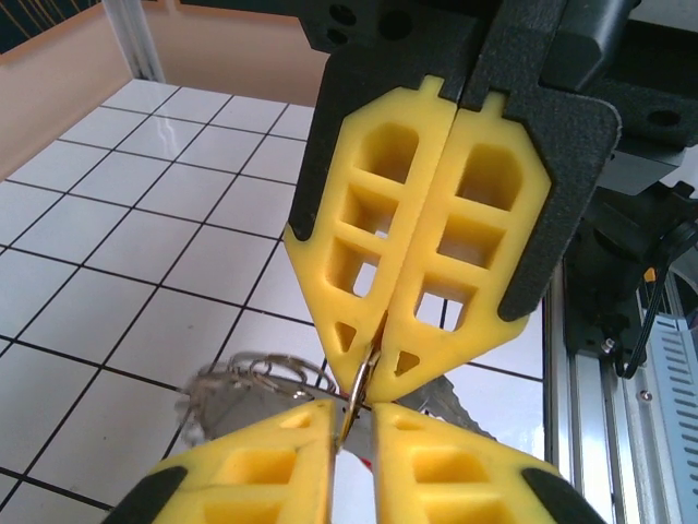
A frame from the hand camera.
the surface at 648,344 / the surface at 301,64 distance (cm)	63.6
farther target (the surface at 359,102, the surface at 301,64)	surface at 301,64
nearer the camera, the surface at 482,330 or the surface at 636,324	surface at 482,330
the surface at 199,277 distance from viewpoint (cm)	47.2
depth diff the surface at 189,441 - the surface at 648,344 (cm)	-6.2
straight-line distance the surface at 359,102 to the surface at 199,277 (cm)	42.5
